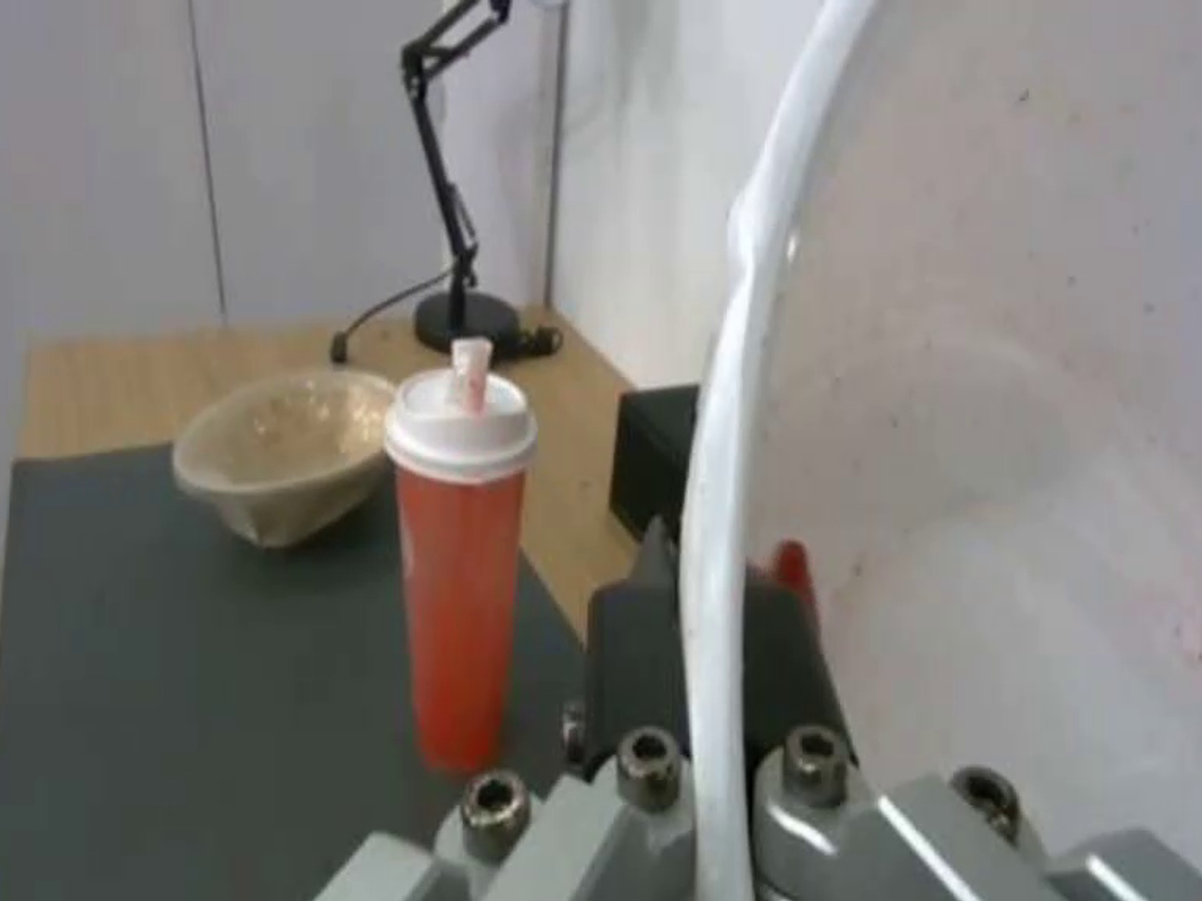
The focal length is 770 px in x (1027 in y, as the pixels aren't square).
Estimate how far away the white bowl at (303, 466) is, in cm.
68.7
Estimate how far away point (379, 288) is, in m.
1.469
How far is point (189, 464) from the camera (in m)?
0.630
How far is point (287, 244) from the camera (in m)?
1.364
